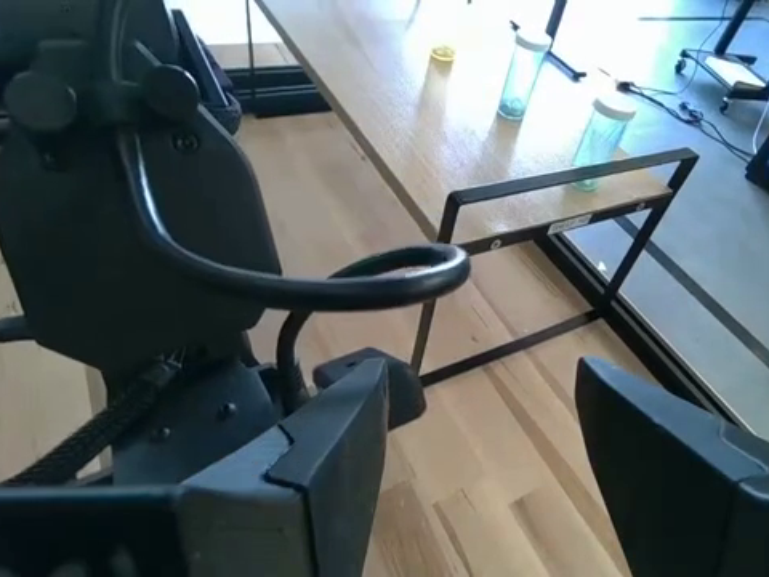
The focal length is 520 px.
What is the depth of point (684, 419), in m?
0.076
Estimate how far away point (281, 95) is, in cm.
61.7
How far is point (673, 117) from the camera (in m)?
2.918
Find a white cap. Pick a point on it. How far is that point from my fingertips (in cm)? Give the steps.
Where the fingertips would meet: at (492, 377), depth ~ 10.9 cm
White cap: at (614, 104), depth ~ 32.1 cm
Forward = object depth - fingertip depth = 32.1 - 10.9 = 21.2 cm
Right of the fingertips ~ 9.6 cm
Down from the fingertips ~ -13.3 cm
Total distance = sqrt(forward**2 + right**2 + down**2) = sqrt(21.2**2 + 9.6**2 + (-13.3)**2) = 26.8 cm
